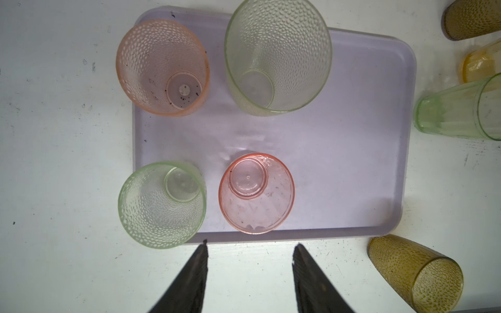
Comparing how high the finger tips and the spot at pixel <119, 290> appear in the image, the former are higher.
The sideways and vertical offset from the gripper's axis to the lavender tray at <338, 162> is 134 mm to the right and 41 mm down.
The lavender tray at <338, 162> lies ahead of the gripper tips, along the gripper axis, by 163 mm.
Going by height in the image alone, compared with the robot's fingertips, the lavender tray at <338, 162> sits higher.
